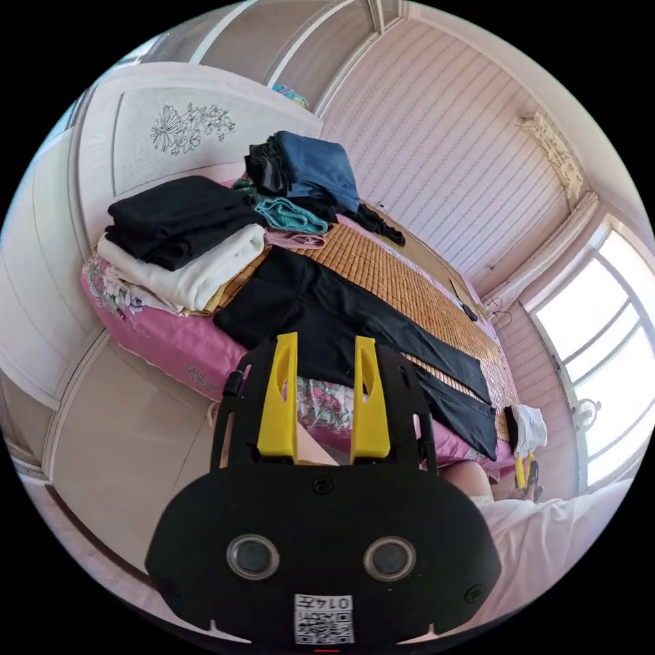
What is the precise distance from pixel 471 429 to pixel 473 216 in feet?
7.031

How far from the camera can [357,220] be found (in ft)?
3.521

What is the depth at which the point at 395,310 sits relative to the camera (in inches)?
26.07

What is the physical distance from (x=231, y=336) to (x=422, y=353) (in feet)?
1.872

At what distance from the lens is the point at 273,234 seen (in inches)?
22.54

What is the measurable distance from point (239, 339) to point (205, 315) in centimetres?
9.0

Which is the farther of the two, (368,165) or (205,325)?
(368,165)

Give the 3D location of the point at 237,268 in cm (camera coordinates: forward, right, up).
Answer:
(35.2, -18.7, 13.3)

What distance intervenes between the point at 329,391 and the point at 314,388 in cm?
3.2

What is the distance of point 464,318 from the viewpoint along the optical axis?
1.078 metres

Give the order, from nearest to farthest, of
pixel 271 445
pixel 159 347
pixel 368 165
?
pixel 271 445, pixel 159 347, pixel 368 165

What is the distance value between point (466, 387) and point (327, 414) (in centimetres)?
61.5

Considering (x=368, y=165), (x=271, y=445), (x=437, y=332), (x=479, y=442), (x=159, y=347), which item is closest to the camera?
(x=271, y=445)

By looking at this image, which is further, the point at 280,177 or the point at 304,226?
the point at 304,226

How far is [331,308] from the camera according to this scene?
0.506 meters

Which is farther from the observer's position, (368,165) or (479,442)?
(368,165)

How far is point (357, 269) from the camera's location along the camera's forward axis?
0.715m

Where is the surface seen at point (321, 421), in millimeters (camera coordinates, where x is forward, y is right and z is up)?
(378, -17, -183)

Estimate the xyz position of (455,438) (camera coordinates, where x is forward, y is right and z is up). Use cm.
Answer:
(47.4, 39.6, -32.8)

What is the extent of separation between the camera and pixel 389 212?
68.42 inches

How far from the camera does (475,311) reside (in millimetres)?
1361

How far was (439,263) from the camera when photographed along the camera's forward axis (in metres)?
1.593

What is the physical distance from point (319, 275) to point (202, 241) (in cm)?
34.6
